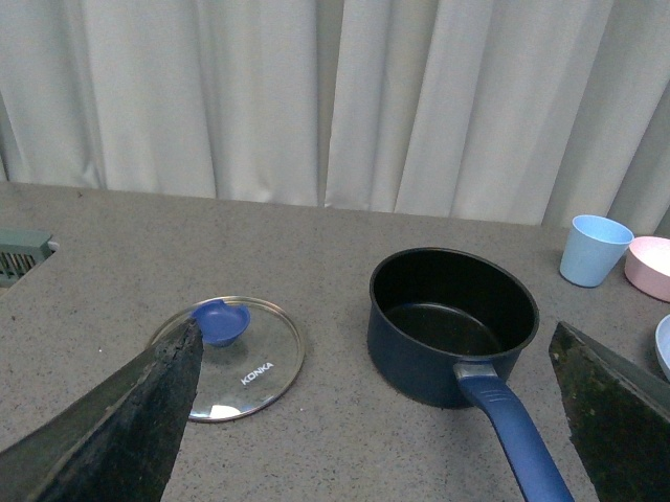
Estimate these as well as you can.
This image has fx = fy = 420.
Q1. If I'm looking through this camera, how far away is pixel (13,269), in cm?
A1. 62.5 cm

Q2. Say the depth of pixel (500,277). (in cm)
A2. 46.1 cm

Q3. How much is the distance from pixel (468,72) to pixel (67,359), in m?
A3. 0.622 m

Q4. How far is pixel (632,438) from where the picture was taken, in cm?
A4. 7.5 cm

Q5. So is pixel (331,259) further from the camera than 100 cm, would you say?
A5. no

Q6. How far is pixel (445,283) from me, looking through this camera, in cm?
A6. 50.7 cm

